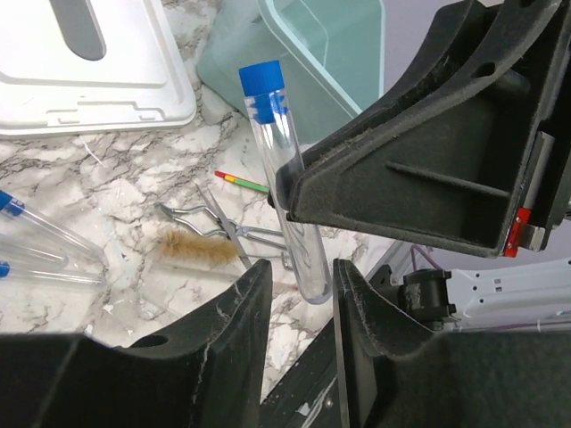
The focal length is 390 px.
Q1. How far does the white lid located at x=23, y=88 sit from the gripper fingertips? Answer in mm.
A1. approximately 289 mm

